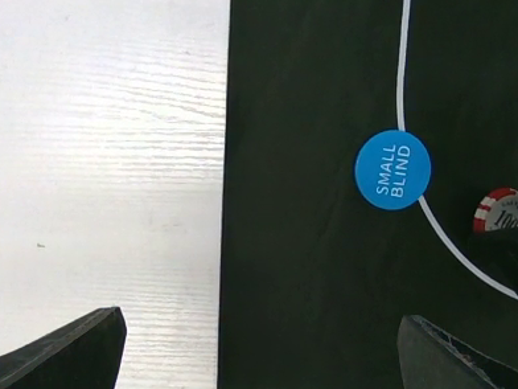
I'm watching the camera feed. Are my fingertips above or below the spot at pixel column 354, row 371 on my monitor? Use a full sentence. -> In the picture, the fingertips are above the spot at pixel column 354, row 371.
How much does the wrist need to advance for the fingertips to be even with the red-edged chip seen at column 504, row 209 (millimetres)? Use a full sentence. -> Projected onto the approach axis, the distance from the fingertips to the red-edged chip seen at column 504, row 209 comes to 149 millimeters.
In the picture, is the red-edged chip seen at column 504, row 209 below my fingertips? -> No.
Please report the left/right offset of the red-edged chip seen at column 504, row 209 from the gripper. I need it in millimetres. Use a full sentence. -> The horizontal offset in the image from the tool tip to the red-edged chip seen at column 504, row 209 is 143 millimeters right.
